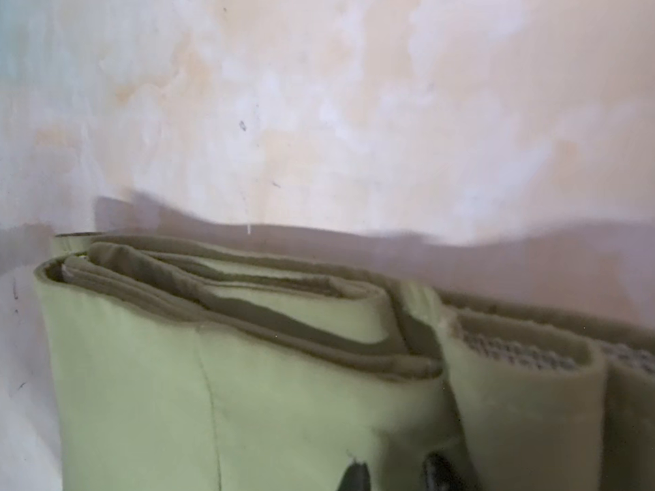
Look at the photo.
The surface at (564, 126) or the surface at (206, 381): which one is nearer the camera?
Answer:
The surface at (564, 126).
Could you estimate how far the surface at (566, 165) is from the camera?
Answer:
About 7.9 centimetres.
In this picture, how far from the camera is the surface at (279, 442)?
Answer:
About 12.2 centimetres.
